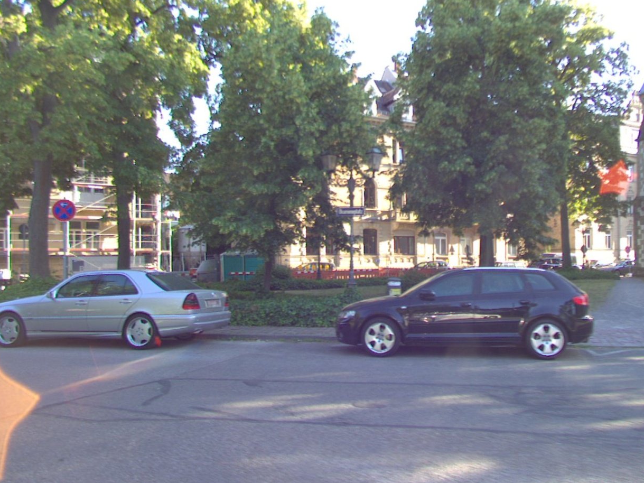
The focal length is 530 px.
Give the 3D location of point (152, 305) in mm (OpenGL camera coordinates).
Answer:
(-2938, -1101, -9569)

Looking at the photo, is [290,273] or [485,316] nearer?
[485,316]

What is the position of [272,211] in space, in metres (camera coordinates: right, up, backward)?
(-1.14, 0.71, -12.86)

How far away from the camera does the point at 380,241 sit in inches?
1786

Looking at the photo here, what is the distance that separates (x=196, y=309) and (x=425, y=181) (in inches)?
327

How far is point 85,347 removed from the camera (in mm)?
10305

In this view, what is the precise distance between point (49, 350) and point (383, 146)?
8.50m

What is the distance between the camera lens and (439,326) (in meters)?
7.99

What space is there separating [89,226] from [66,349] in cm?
3425

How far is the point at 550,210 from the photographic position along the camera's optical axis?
17.6 meters

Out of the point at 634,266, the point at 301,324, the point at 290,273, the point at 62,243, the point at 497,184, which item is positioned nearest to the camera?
the point at 301,324

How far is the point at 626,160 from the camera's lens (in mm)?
32925

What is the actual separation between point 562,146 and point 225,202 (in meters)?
12.5

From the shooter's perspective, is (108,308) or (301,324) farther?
(301,324)

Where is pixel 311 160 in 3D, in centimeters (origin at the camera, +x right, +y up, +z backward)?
(-22, 180, -1225)

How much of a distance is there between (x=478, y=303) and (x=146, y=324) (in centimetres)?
573

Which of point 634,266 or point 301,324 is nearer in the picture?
point 301,324

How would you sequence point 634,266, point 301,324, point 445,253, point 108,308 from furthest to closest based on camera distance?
point 445,253 > point 634,266 > point 301,324 > point 108,308

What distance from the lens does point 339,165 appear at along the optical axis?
13.3 meters

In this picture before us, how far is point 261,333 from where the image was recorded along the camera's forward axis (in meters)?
11.3

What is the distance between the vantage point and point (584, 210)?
120ft

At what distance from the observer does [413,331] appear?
820cm

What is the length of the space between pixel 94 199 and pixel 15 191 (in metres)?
17.4
